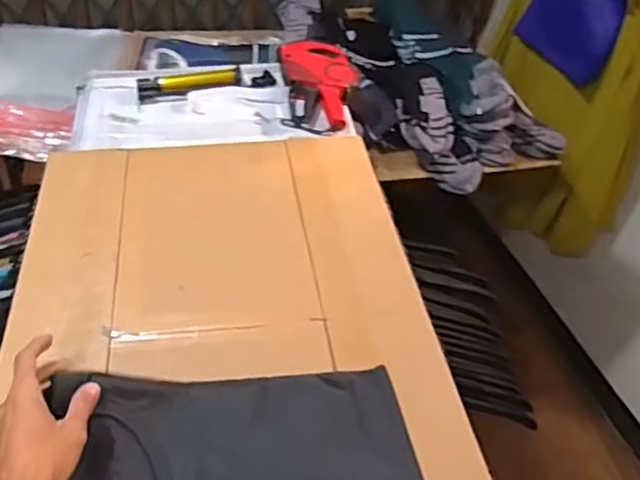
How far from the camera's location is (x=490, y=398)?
3.473 ft

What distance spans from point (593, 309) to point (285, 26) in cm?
114.3

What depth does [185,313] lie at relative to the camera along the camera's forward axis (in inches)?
30.23

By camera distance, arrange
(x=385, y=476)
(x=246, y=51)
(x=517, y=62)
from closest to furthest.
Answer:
(x=385, y=476) → (x=246, y=51) → (x=517, y=62)

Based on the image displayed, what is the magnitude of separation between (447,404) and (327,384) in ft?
0.41

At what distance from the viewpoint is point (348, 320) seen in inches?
29.60

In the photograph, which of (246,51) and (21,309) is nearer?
(21,309)

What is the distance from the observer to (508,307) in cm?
188.6

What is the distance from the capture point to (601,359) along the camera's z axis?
1.85 m

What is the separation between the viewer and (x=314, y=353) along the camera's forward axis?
73.8 centimetres

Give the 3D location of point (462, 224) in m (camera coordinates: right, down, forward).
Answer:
(0.398, -0.056, 1.896)

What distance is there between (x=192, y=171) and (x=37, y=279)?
0.966 feet

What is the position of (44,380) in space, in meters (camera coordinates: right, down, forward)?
(-0.268, 0.134, 0.595)

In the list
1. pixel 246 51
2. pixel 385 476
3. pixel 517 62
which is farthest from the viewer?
pixel 517 62

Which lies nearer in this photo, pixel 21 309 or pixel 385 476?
pixel 385 476

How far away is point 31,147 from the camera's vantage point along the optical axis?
110.9cm

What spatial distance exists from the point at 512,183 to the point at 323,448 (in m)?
1.31

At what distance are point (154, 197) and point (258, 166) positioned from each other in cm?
17.2

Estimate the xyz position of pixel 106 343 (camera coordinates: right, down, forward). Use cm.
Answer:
(-25.2, 11.9, 72.6)

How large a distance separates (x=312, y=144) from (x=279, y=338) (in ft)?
1.24

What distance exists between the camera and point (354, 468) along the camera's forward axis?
0.65m

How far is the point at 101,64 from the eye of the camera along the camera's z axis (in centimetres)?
135.9
